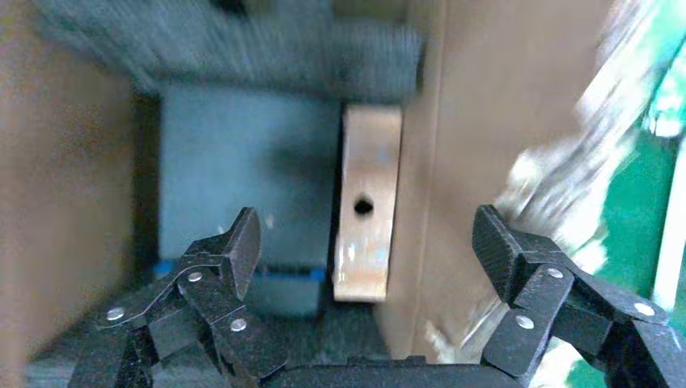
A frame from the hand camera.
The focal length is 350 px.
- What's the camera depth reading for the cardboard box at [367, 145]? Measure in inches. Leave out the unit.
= 12.3
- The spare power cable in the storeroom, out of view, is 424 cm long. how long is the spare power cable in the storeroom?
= The spare power cable is 424 cm long.
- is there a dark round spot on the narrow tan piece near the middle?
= Yes, there is.
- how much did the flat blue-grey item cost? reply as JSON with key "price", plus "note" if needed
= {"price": null, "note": "can't tell the price from the photo"}
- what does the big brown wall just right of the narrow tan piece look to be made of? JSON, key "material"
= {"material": "cardboard"}
